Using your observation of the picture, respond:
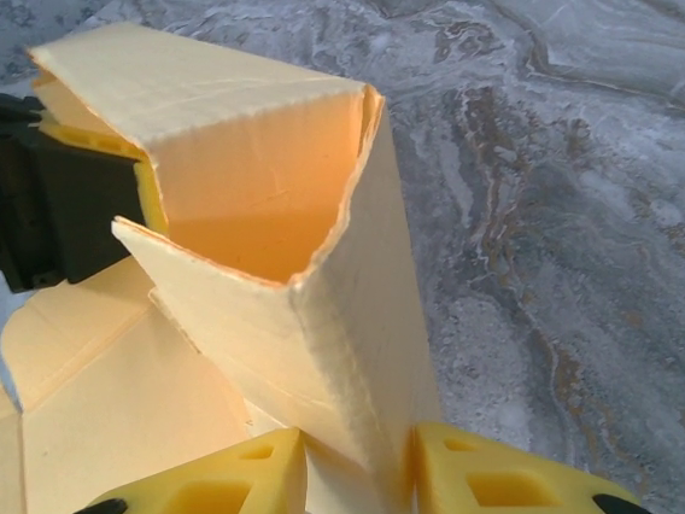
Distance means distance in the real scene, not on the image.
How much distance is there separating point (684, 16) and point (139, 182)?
1.157ft

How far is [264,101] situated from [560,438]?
19.6 centimetres

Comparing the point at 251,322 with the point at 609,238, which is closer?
the point at 251,322

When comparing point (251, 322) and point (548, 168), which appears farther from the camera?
point (548, 168)

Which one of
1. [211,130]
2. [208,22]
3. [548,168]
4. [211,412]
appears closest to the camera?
[211,130]

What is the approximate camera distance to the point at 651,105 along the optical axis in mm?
278

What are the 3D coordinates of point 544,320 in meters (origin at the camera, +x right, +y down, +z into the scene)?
(0.102, 0.032, 0.233)

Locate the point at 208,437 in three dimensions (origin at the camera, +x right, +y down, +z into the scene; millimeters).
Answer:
(-54, 73, 190)

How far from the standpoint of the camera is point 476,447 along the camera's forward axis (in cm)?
7.8

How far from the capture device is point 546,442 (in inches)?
8.09

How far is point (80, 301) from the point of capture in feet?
0.699

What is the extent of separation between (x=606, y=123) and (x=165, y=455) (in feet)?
0.974

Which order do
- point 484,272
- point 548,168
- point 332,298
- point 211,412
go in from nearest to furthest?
point 332,298
point 211,412
point 484,272
point 548,168

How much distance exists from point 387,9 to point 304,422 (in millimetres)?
401

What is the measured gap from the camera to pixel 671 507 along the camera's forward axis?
7.13 inches

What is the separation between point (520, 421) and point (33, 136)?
0.751ft

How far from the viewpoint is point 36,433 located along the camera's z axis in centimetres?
21.3

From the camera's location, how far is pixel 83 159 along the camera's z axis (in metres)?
0.170

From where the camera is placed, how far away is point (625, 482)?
18.9cm

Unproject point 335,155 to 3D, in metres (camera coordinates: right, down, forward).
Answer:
(-0.001, -0.019, 0.088)

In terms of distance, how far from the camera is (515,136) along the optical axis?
0.296 meters
